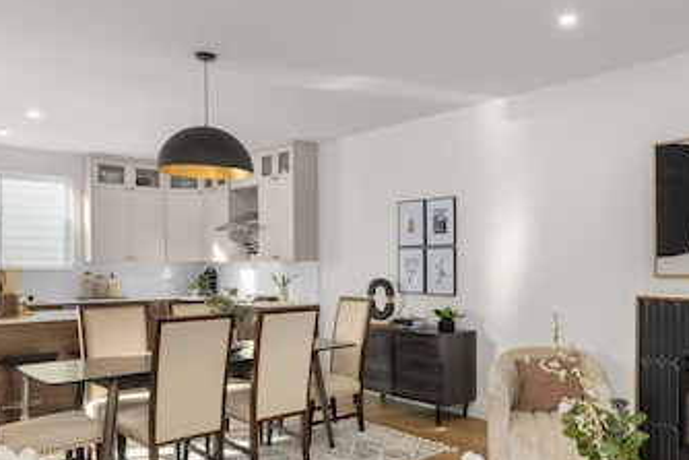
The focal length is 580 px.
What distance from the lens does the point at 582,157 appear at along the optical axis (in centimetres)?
413

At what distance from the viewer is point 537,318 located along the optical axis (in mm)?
4405

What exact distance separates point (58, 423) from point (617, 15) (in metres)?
3.84

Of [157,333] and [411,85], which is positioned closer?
[157,333]

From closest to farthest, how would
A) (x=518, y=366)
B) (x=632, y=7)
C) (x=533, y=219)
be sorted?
(x=632, y=7) → (x=518, y=366) → (x=533, y=219)

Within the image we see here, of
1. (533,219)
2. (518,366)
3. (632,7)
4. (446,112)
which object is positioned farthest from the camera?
(446,112)

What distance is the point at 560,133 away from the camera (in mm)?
4308

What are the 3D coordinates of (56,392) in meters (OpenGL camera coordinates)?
(-2.35, -1.39, -5.37)

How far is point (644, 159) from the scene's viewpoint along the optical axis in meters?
3.73

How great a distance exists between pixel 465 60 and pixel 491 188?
1257 mm

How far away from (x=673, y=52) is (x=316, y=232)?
424 centimetres

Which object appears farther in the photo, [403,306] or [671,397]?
[403,306]

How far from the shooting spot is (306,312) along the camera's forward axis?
156 inches

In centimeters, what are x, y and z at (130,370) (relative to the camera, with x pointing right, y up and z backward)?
(-118, -82, -359)

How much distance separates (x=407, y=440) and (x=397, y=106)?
9.21 ft

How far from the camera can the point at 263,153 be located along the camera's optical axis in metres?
7.25

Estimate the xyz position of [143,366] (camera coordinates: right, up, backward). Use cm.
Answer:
(-115, -82, -372)

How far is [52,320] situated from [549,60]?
14.6 feet

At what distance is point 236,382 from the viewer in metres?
4.48

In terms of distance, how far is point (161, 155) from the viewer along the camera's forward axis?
386cm

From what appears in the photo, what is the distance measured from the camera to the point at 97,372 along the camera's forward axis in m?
3.60

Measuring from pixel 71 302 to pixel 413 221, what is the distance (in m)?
4.56
